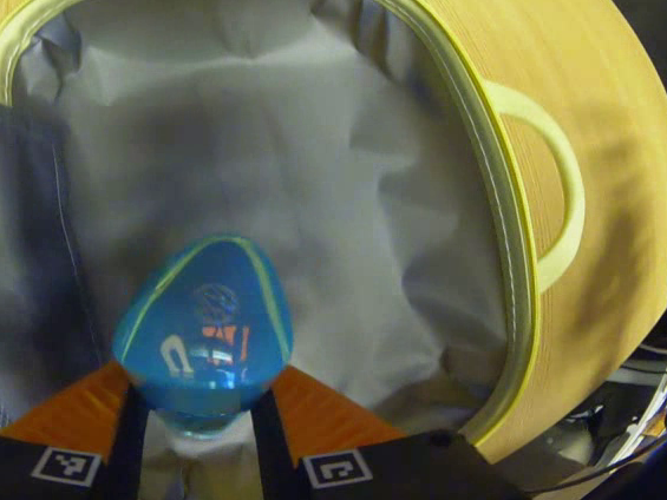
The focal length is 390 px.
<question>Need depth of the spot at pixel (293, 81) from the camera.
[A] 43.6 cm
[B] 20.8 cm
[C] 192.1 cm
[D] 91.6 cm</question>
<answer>[B]</answer>
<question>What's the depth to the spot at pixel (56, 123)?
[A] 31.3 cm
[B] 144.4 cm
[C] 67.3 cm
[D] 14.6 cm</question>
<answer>[D]</answer>
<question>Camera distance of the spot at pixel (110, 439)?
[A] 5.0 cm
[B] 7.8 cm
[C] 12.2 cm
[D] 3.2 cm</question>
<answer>[B]</answer>
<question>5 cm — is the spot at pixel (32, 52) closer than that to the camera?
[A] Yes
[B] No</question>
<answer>[B]</answer>
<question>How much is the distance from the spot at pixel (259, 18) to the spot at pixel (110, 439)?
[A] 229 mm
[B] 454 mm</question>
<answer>[A]</answer>
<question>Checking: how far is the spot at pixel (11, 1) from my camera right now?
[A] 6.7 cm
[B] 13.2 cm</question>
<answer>[B]</answer>
